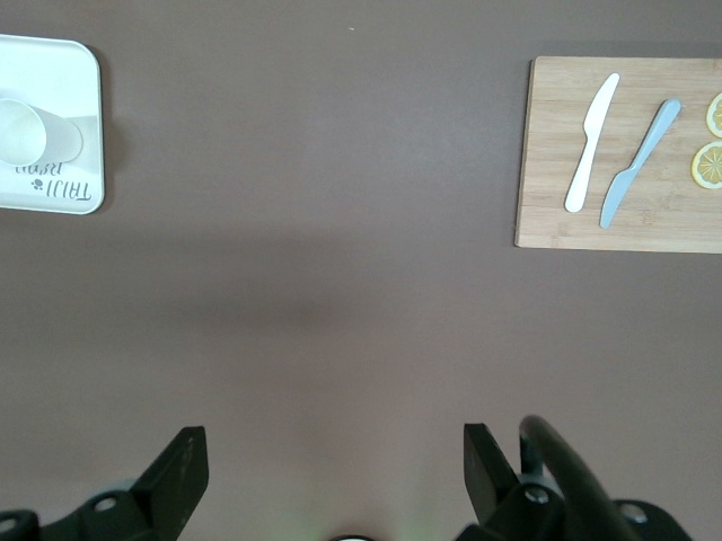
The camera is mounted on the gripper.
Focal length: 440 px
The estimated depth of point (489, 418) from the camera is 64.6 cm.
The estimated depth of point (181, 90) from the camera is 56.6 cm.
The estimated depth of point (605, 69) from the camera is 53.5 cm.
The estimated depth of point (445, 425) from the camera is 65.0 cm.
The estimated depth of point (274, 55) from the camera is 55.5 cm.
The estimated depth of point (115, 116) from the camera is 57.5 cm.
